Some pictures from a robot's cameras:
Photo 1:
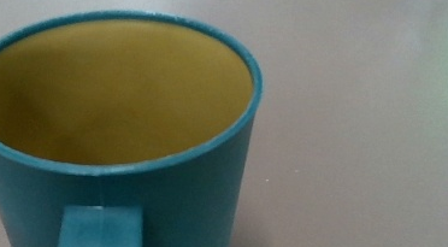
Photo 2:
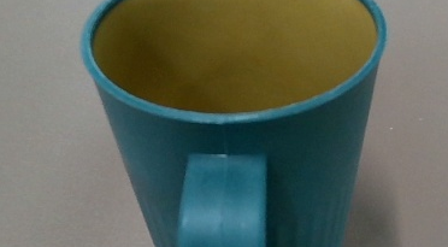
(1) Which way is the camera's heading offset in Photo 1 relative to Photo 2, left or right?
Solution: right
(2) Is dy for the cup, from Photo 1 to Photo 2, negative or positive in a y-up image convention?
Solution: positive
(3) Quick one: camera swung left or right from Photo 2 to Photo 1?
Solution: right
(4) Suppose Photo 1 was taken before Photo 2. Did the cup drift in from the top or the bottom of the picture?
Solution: the bottom
